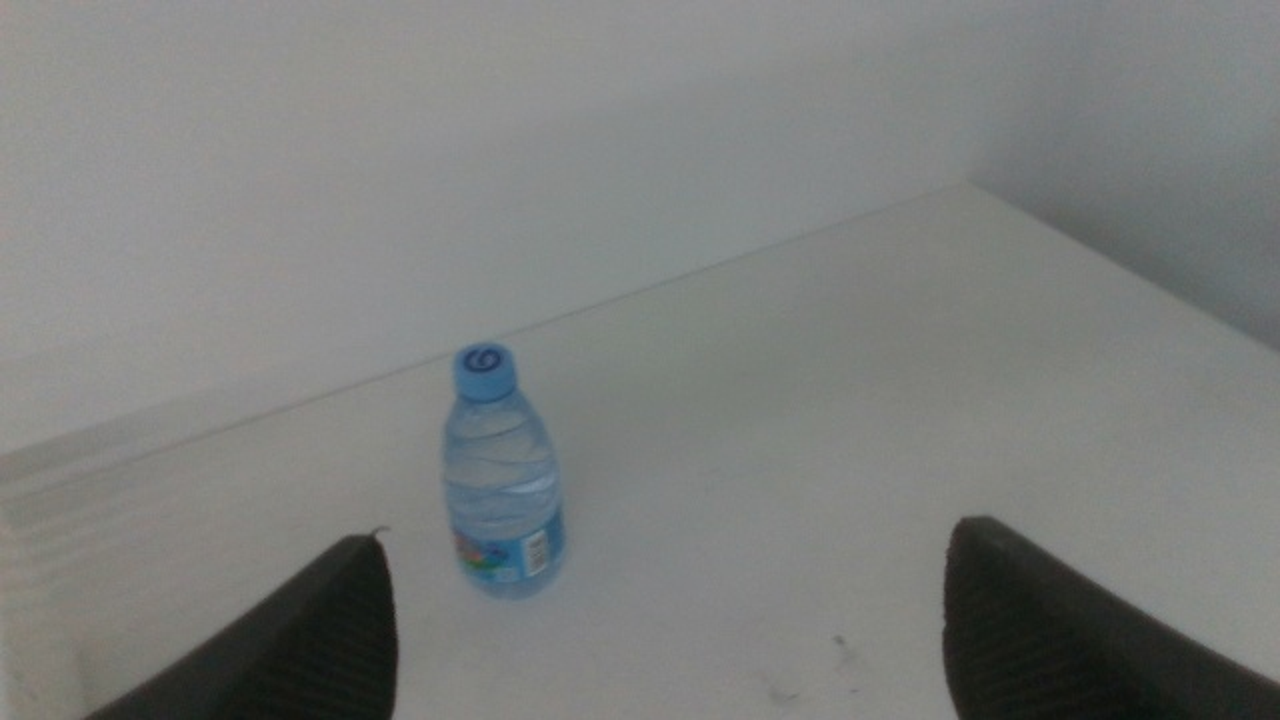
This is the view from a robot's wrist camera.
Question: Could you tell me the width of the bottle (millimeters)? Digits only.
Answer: 59

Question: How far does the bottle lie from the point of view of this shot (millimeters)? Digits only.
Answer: 466

